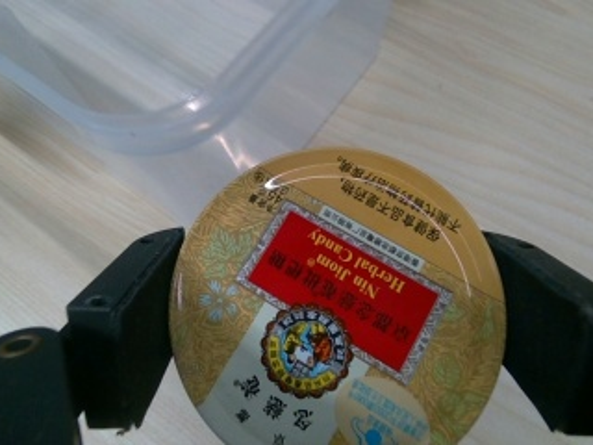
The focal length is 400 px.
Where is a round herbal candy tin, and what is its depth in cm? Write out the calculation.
Location: (336, 312)
Endpoints: (173, 295), (501, 295)
Apparent span = 501 - 173 = 328 px
Physical span ~ 6.5 cm
Distance from the camera = focal length * physical span / apparent span = 400 * 6.5 / 328 = 7.9 cm
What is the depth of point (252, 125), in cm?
23.3
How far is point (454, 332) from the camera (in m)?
0.077
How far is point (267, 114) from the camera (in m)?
0.236
